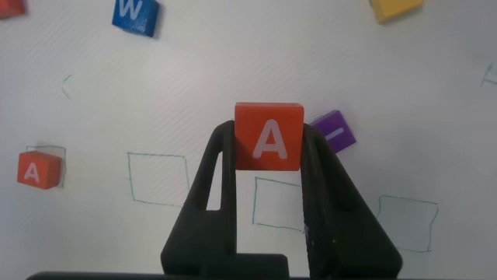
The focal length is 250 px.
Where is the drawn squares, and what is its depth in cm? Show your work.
Location: (277, 204)
Endpoints: (276, 227), (281, 181)
Apparent span = √((281 - 276)² + (227 - 181)²) = 46 px
Real span ≈ 4.5 cm
Distance from the camera = focal length × real span / apparent span = 250 × 4.5 / 46 = 24.5 cm
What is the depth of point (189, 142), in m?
0.231
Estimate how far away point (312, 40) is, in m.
0.208
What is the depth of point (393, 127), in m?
0.212
